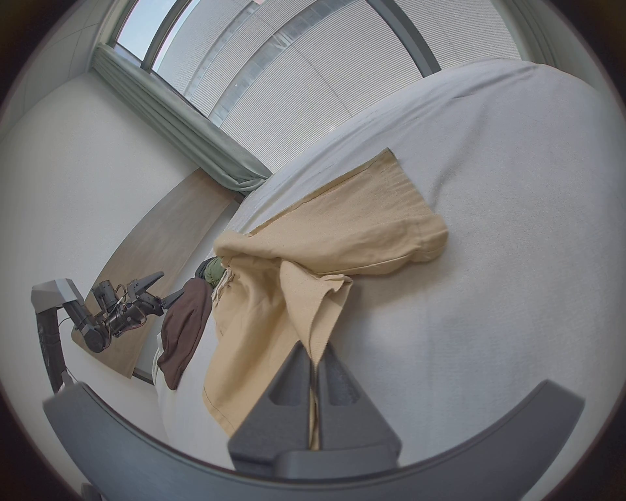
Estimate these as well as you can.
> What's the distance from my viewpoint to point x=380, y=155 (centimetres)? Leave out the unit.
24.7
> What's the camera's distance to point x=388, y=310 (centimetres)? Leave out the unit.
11.8
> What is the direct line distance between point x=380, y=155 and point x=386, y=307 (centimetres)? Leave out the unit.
24.5
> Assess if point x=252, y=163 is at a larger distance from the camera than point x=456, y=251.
Yes
